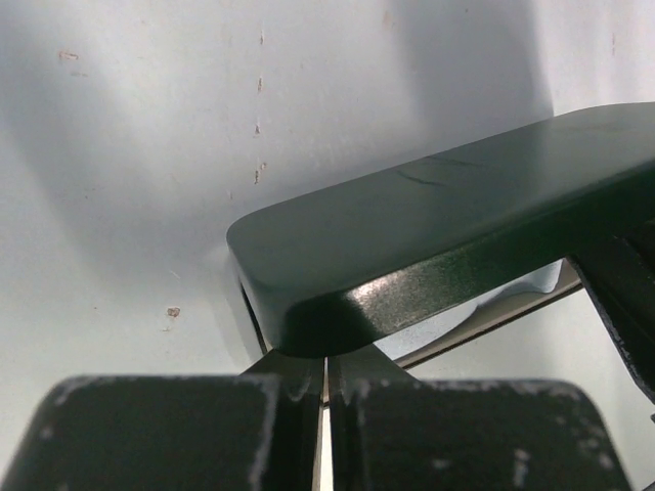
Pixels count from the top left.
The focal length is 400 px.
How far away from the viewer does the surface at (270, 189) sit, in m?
It's about 0.146 m away.
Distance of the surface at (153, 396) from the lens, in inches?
It's roughly 1.3 in from the lens.
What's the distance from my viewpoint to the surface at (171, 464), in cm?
Around 3.0 cm.
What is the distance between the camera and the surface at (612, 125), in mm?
Somewhere near 134 mm.
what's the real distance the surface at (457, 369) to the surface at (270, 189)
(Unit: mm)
My estimate is 125 mm.
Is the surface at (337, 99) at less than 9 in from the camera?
Yes.
